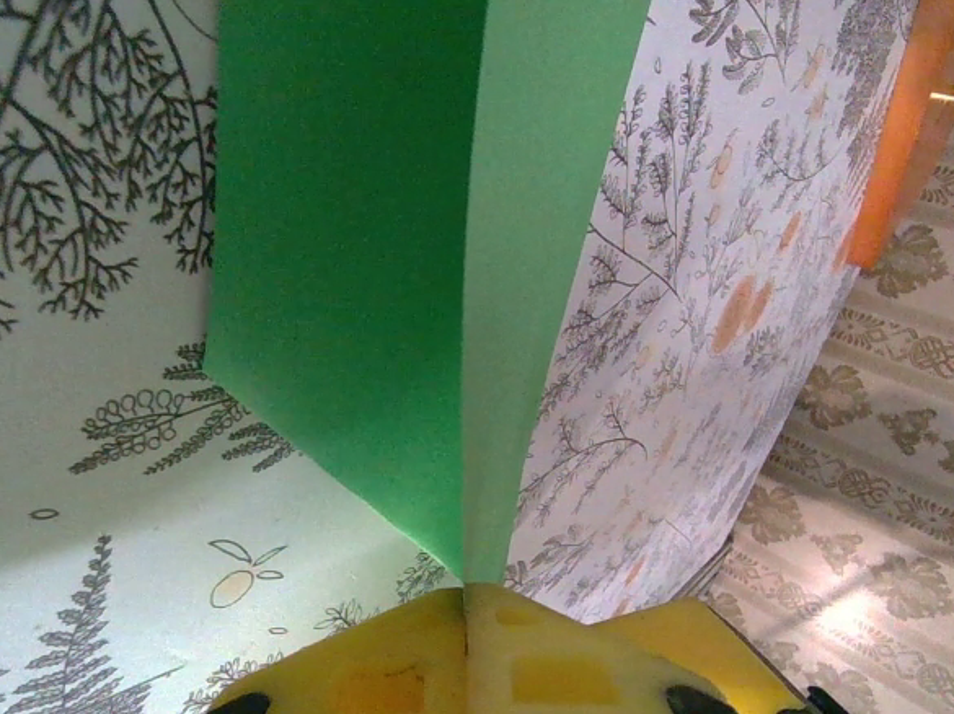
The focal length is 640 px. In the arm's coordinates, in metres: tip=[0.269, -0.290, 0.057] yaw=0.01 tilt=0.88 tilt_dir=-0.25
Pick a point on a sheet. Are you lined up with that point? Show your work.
Sheet: pixel (367, 237)
Going straight down, the gripper lands at: (293, 489)
Gap right in the picture ~ 0.004 m
Gap up in the picture ~ 0.054 m
Picture right, in the arm's axes = (cos(yaw), sin(yaw)) = (cos(0.01), sin(0.01)) = (1.000, 0.010)
Picture up, in the arm's axes = (-sin(yaw), cos(yaw)) = (-0.010, 1.000)
Move = gap right * picture right + gap up * picture up = 0.004 * (1.000, 0.010) + 0.054 * (-0.010, 1.000) = (0.003, 0.054) m
Goal = tip + move = (0.269, -0.290) + (0.003, 0.054) = (0.272, -0.236) m
Length of the move = sqrt(0.003**2 + 0.054**2) = 0.054 m
Lined up (within 0.02 m)? 0.054 >= 0.02, so no
